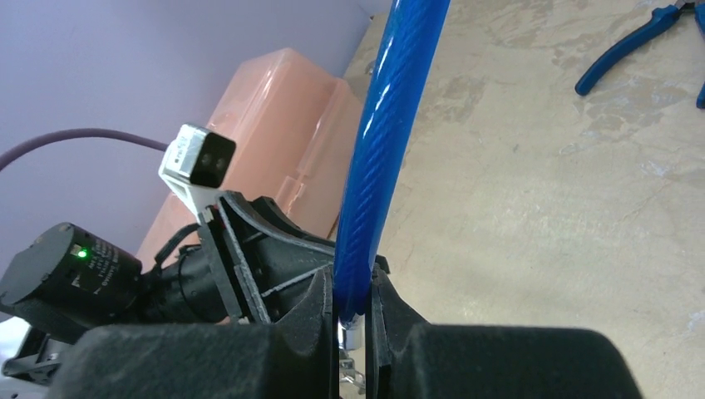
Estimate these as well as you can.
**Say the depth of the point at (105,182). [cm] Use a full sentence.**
From where the picture was taken, the point at (105,182) is about 61.2 cm away.

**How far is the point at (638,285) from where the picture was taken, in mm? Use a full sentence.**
The z-distance from the camera to the point at (638,285) is 300 mm.

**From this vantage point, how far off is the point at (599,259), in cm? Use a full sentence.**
The point at (599,259) has a depth from the camera of 32.8 cm.

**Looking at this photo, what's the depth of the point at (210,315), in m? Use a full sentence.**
Relative to the camera, the point at (210,315) sits at a depth of 0.260 m.

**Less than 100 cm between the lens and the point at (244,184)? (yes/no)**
Yes

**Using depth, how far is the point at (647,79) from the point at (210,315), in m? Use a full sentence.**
The direct distance between the point at (647,79) and the point at (210,315) works out to 0.464 m.

